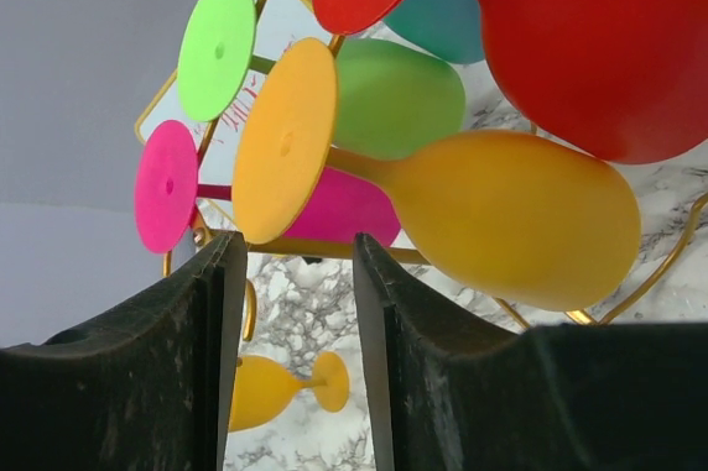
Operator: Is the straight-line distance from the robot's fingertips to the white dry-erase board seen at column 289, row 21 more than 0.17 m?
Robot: Yes.
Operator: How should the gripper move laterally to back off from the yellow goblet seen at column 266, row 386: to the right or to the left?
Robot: Right.
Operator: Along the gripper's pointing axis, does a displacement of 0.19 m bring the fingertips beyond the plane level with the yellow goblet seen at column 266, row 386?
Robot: Yes.
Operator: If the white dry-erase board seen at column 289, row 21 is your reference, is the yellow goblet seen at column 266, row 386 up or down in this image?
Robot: Down.
